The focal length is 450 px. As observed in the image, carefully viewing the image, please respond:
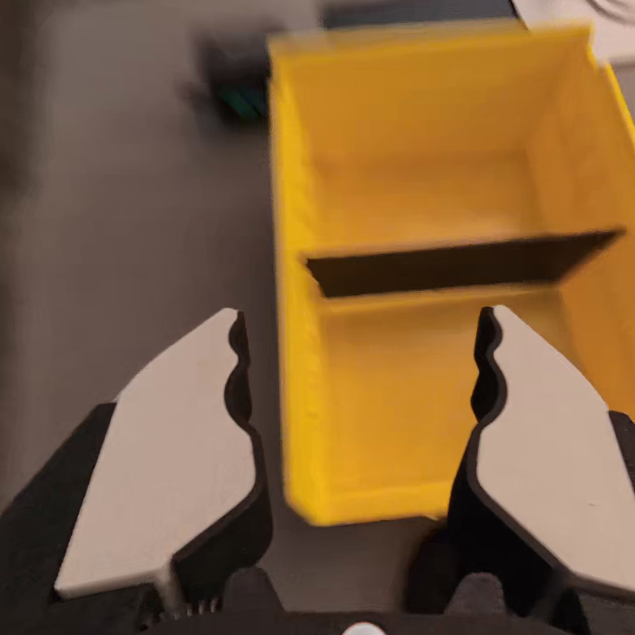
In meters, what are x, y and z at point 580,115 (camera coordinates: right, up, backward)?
(0.184, 0.139, -0.295)

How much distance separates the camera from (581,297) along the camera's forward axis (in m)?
0.297

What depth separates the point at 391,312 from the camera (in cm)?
33.0

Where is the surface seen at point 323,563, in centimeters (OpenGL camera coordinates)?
(0.6, -15.6, -27.6)

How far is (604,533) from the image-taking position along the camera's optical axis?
0.060 metres

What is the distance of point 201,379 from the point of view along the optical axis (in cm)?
9.8

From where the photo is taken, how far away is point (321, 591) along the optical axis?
0.270m

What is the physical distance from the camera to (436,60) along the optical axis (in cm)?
30.5

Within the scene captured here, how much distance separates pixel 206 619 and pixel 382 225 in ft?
1.091

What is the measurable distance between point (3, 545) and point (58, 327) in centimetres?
32.1

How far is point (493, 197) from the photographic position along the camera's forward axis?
0.358 metres

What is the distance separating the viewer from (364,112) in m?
0.342

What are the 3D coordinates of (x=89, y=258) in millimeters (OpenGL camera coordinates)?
(-172, 44, -375)

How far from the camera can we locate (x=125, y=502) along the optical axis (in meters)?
0.072
